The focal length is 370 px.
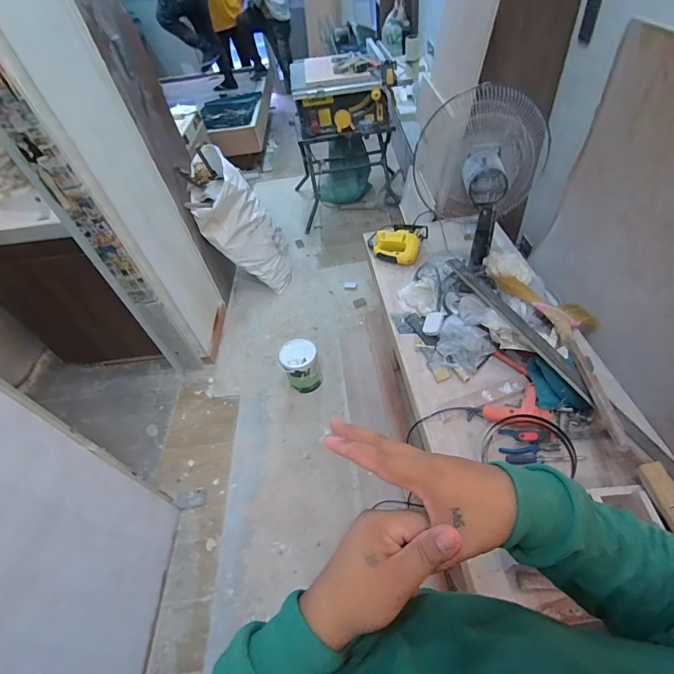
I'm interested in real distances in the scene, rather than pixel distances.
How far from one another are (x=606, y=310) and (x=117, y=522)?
170.6cm

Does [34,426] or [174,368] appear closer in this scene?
[34,426]

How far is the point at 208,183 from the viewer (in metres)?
1.922

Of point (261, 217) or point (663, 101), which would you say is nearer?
point (663, 101)

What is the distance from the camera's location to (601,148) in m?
1.202

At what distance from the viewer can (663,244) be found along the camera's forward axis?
0.998m

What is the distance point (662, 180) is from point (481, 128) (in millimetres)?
524

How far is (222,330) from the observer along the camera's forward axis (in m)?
2.076

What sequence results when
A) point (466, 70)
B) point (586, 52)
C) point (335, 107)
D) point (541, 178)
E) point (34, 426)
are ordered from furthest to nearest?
1. point (335, 107)
2. point (541, 178)
3. point (466, 70)
4. point (586, 52)
5. point (34, 426)

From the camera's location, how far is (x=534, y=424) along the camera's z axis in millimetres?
943

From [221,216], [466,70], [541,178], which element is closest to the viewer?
[466,70]

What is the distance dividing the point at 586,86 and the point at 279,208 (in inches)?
75.46

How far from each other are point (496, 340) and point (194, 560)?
4.310 feet

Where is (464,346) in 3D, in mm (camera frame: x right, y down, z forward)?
(395, 29, 1123)

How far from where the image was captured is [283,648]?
26.7cm

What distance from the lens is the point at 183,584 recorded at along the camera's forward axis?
132.5 centimetres

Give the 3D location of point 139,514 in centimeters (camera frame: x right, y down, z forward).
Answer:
(-64.0, 58.2, 124.0)

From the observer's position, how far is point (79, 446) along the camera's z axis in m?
1.058

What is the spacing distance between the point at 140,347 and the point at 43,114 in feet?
3.661

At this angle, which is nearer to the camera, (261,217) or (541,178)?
(541,178)

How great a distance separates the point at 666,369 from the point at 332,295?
154.4 centimetres

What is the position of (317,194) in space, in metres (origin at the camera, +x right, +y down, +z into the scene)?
(-0.119, -0.971, 2.628)

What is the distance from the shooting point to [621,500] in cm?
73.6
